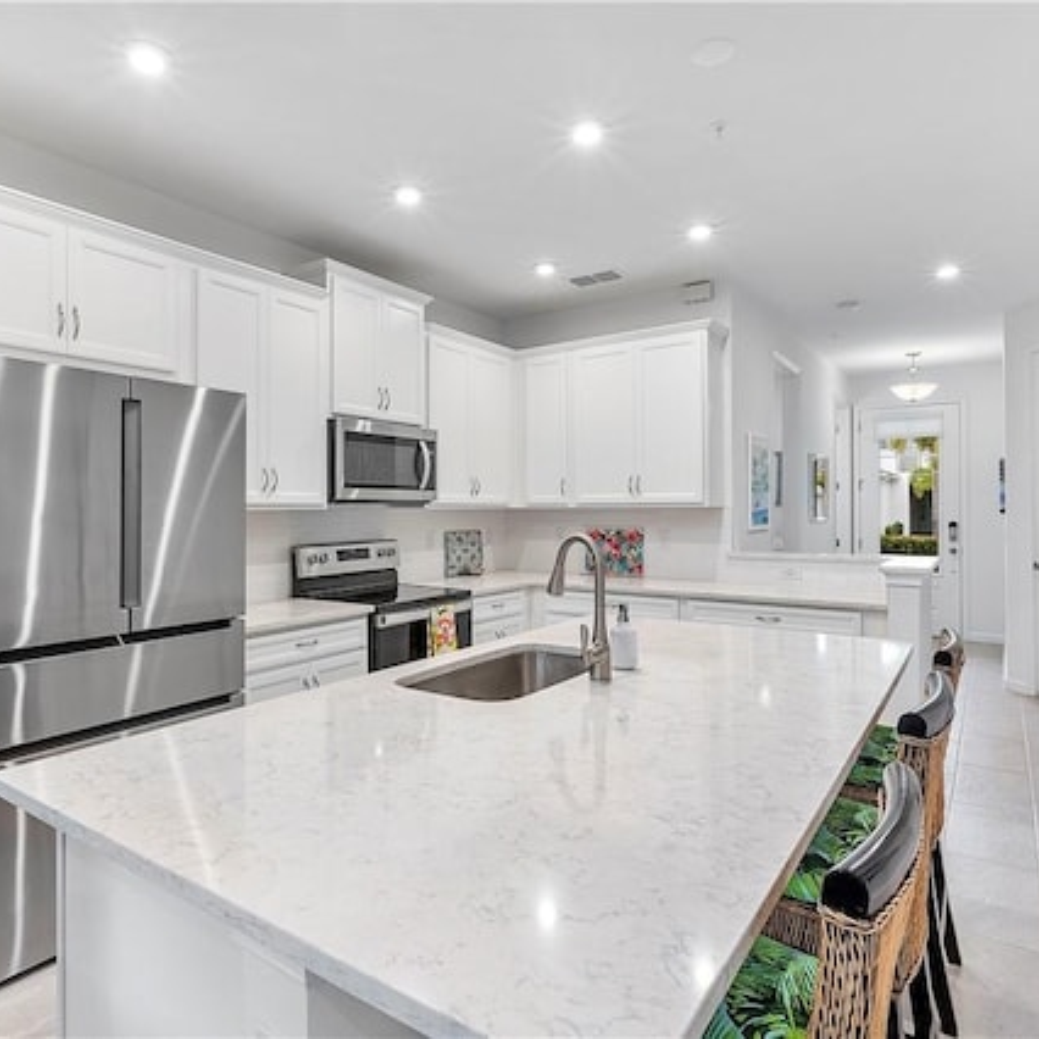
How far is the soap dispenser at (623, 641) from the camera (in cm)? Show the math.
Edges: (621, 603), (625, 671)
True size ≈ 18.2 cm
Apparent size = √((625 - 621)² + (671 - 603)²) = 68 px
Focal length ≈ 760 px
Distance = focal length × true size / apparent size = 760 × 18.2 / 68 = 203.4 cm
